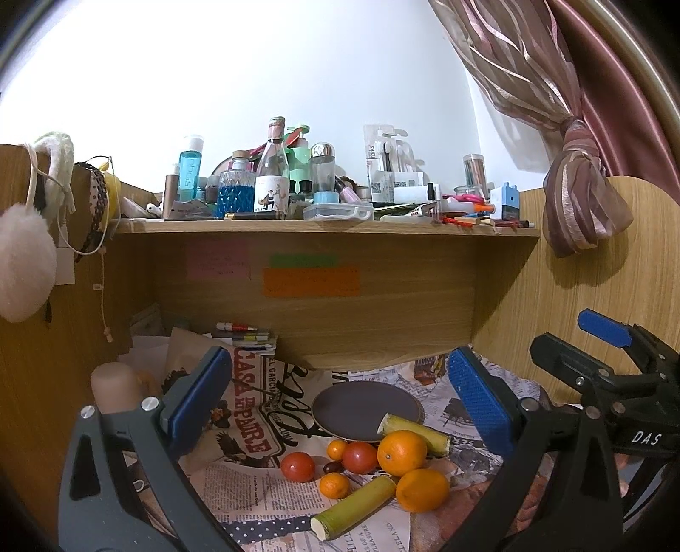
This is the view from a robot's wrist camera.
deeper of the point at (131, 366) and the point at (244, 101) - The point at (244, 101)
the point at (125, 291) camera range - 354 millimetres
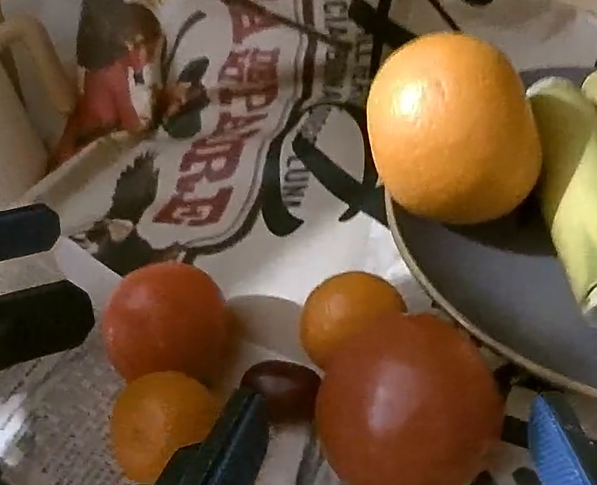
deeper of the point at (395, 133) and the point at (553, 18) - The point at (553, 18)
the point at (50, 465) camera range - 152 millimetres
